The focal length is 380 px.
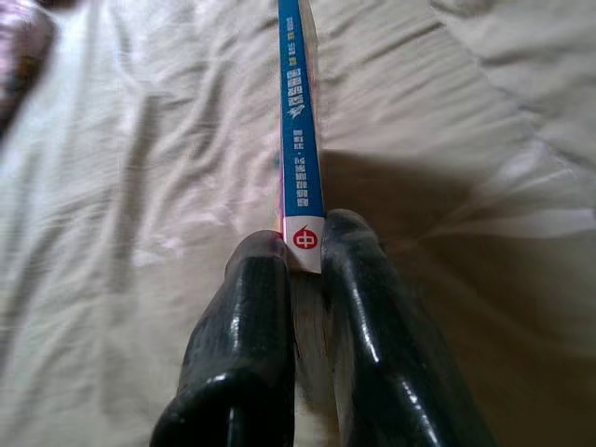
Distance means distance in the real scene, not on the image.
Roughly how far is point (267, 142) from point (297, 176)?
0.26 m

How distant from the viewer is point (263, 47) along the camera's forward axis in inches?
17.14

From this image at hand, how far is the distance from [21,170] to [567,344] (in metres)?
0.68

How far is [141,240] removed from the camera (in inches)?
14.17

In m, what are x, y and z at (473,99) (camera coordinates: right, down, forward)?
(0.131, -0.089, 0.267)

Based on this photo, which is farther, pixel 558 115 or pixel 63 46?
pixel 63 46

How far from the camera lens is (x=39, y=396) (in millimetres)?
319

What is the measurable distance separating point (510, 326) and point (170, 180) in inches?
12.85

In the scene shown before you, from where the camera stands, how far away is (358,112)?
12.59 inches

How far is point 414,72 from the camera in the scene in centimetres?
31.1

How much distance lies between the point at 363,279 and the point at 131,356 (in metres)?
0.29

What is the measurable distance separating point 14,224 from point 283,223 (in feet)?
1.76

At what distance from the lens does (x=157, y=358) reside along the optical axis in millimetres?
283

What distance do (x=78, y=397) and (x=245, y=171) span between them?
0.23 m

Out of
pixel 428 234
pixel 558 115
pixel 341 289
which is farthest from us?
pixel 428 234

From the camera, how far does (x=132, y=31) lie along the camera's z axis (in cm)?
61.4

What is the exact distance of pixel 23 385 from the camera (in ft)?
1.10

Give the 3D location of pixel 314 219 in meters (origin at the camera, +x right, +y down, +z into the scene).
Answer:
(0.005, 0.000, 0.097)

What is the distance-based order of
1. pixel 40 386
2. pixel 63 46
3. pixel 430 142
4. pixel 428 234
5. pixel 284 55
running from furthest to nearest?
pixel 63 46 > pixel 40 386 > pixel 430 142 > pixel 428 234 > pixel 284 55

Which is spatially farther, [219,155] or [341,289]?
[219,155]

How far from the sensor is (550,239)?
0.649ft

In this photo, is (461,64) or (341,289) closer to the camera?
(341,289)

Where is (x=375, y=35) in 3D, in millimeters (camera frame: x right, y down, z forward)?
(80, -180, 357)
